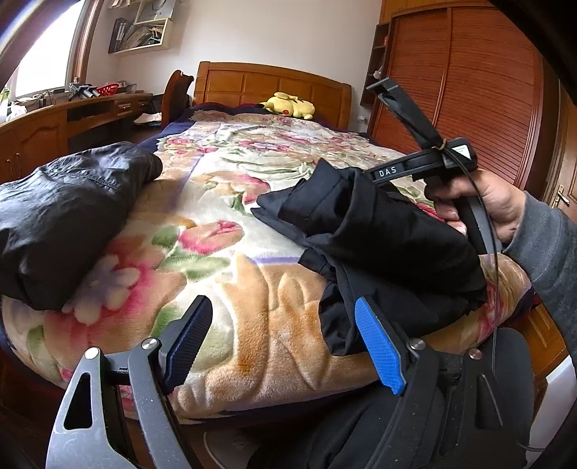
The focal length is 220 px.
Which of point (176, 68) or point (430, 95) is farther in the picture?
point (176, 68)

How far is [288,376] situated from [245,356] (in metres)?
0.035

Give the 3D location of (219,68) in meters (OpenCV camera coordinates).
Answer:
(-0.530, -1.459, 1.389)

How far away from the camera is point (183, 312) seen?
157mm

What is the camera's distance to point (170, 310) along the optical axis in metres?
0.156

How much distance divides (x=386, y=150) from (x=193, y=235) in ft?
4.082

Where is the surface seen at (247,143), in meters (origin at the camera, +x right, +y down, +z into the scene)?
(-0.127, -0.360, 0.751)

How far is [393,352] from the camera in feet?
0.228

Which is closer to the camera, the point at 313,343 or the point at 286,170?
the point at 313,343

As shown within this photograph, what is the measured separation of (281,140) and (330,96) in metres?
1.281

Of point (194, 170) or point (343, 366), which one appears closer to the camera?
point (343, 366)

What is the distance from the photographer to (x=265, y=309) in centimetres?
17.3

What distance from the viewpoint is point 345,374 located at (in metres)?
0.152

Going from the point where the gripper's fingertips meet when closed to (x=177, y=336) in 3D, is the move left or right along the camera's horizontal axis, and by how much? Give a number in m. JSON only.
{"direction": "left", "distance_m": 0.042}

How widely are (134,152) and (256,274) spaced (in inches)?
11.96

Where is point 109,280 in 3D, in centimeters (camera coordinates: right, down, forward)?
(-16.6, 3.7, 16.5)

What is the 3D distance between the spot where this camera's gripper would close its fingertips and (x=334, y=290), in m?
0.060

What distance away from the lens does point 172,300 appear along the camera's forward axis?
16.5cm

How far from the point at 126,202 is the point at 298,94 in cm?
190.2

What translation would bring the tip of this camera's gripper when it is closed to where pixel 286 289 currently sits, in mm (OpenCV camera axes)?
(3, 7, 63)

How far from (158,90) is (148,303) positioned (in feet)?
6.972

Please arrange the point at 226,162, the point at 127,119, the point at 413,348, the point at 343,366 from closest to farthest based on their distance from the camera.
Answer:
1. the point at 413,348
2. the point at 343,366
3. the point at 226,162
4. the point at 127,119

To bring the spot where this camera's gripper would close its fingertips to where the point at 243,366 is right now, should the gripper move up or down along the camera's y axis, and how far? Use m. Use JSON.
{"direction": "down", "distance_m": 0.053}

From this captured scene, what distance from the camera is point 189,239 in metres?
0.242

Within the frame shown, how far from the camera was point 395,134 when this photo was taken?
54.89 inches

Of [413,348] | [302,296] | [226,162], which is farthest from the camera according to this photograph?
[226,162]

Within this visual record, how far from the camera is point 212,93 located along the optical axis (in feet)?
4.849
